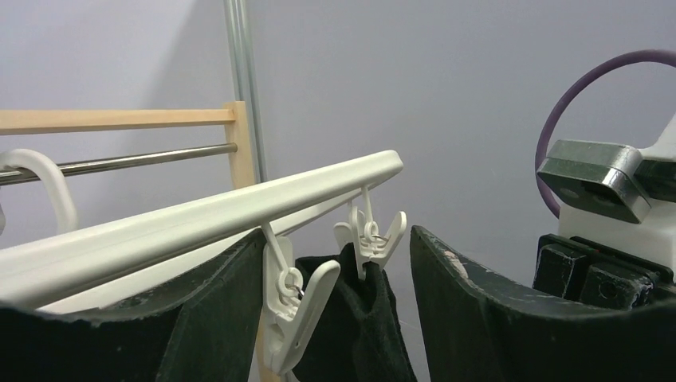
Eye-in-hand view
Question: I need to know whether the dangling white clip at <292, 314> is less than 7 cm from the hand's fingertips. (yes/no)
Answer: Yes

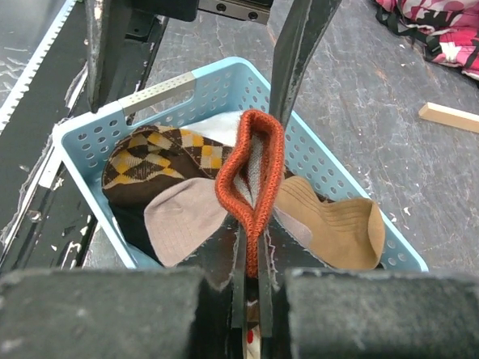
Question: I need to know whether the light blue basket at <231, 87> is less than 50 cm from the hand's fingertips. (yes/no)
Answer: Yes

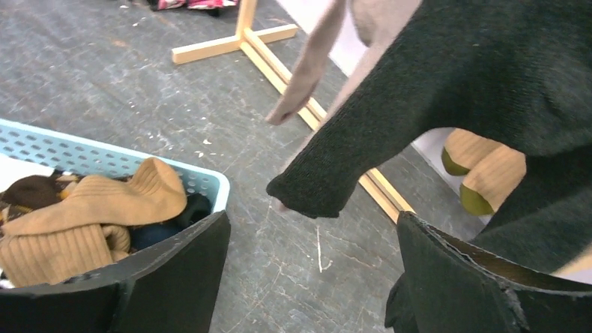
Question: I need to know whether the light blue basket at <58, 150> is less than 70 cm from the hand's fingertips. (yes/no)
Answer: Yes

